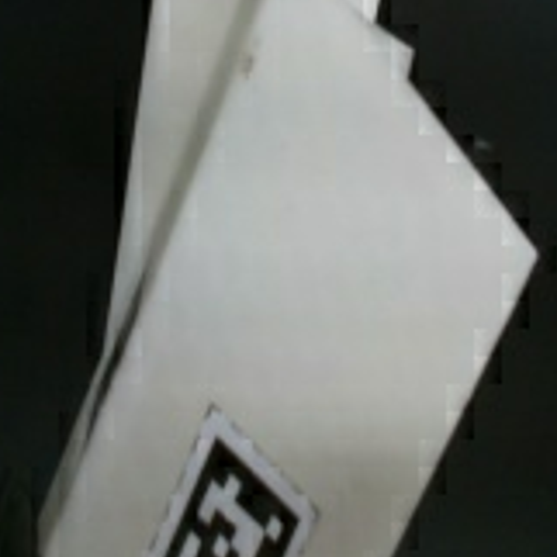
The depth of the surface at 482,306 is 10.1 cm.
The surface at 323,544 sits 10.8 cm from the camera.
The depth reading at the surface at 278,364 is 10.0 cm.
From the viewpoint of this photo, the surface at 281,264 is 9.6 cm away.
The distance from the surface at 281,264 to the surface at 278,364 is 1.1 cm.
